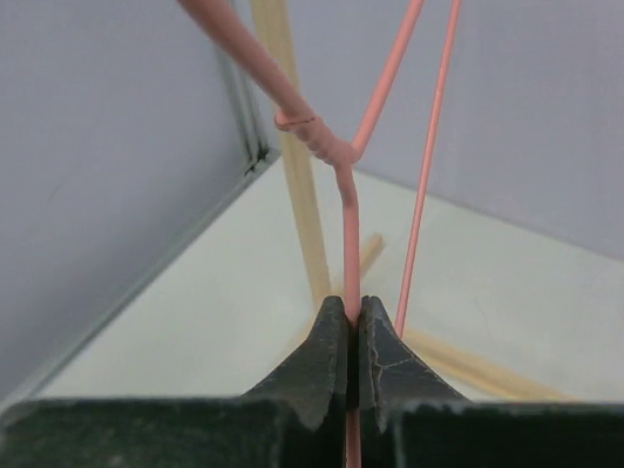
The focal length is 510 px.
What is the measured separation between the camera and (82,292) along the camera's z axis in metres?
0.712

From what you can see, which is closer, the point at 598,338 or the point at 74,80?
the point at 598,338

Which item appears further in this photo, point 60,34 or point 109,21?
point 109,21

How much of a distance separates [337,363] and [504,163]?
0.606 metres

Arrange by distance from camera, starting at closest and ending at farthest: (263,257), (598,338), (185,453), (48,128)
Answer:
(185,453) → (598,338) → (48,128) → (263,257)

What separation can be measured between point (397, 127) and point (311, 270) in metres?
0.275

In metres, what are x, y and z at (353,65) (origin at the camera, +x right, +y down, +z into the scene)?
(0.056, -0.223, 0.674)

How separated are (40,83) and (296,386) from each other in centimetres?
59.8

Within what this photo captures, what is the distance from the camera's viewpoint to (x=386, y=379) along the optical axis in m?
0.084

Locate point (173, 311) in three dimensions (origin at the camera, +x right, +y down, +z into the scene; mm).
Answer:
(-176, 100, 667)

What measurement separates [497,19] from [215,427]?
58.2 cm

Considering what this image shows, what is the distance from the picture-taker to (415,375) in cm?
8.5

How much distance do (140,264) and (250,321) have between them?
0.784 ft

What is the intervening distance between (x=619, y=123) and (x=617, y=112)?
15 mm

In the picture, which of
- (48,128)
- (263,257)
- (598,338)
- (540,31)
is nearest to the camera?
(540,31)

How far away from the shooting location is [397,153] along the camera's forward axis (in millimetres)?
735

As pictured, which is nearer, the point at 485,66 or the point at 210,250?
the point at 485,66

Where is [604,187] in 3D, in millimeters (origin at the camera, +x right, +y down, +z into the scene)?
(350, -56, 575)

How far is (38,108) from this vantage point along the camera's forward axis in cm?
58.1

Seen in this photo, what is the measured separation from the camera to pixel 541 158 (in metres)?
0.602

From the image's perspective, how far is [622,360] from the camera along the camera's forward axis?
53.6cm

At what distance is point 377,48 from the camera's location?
0.637 metres

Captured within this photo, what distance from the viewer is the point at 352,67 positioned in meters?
0.680
